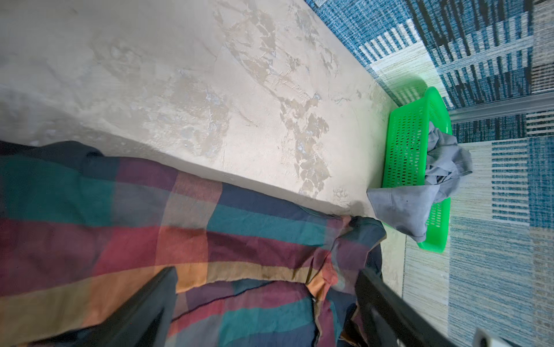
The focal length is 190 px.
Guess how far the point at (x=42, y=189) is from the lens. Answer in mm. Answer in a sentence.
Seen from the camera, the point at (x=42, y=189) lies at a depth of 120 millimetres.
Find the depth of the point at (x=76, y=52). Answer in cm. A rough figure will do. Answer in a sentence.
The point at (x=76, y=52) has a depth from the camera of 17 centimetres.
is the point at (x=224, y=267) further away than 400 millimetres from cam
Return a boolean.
False
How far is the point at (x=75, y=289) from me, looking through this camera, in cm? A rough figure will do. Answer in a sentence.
Relative to the camera, the point at (x=75, y=289) sits at a depth of 13 centimetres.
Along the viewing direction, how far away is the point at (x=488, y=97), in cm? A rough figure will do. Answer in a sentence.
The point at (x=488, y=97) has a depth from the camera of 55 centimetres.
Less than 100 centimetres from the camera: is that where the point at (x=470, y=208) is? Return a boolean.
True
